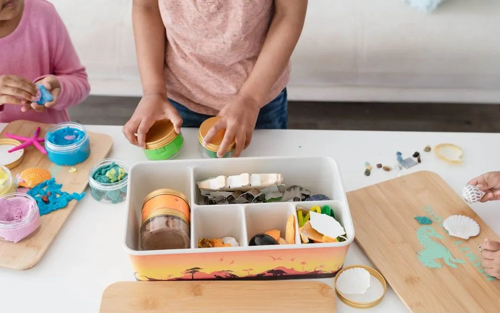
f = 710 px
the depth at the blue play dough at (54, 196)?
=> 112.3 centimeters.
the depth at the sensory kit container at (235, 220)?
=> 103.7 centimeters.
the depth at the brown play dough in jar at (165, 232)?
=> 98.4 centimeters.
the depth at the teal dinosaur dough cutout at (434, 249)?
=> 104.4 centimeters.
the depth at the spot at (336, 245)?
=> 95.6 centimeters.
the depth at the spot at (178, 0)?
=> 117.6 centimeters.
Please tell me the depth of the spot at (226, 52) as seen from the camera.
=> 121.4 centimeters.
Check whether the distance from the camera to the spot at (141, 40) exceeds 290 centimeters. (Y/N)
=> N.
